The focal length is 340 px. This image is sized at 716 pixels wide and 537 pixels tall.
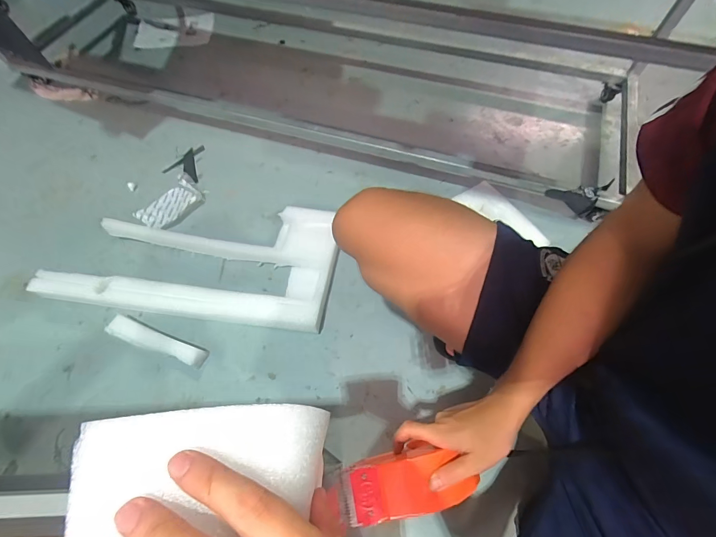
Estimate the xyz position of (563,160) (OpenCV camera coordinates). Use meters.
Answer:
(0.612, -0.320, 1.026)

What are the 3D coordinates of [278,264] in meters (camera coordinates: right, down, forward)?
(-0.201, -0.011, 0.878)

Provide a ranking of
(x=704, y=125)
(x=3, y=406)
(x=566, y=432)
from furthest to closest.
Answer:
1. (x=3, y=406)
2. (x=566, y=432)
3. (x=704, y=125)

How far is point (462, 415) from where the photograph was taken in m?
0.414

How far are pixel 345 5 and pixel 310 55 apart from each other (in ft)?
2.185

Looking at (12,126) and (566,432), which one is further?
(12,126)

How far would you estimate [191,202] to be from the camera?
95.7cm

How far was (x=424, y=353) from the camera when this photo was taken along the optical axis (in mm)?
777

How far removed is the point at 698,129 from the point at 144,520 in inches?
15.45

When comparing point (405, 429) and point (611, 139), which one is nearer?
point (405, 429)

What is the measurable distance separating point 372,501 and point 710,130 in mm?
449

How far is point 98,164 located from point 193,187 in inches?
12.84

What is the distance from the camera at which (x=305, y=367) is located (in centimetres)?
76.8

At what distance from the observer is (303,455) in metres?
0.193

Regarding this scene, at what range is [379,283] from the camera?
1.697 ft

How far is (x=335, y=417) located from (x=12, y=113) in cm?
139.5

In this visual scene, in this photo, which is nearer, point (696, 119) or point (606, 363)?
point (696, 119)

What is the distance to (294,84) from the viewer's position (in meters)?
1.234

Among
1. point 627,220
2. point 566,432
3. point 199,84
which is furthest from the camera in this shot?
point 199,84

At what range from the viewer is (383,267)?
1.638 feet

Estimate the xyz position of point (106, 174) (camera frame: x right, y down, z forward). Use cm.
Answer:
(-74.6, -27.8, 102.2)

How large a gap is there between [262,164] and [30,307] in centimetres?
69.2

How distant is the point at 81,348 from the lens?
0.792 metres
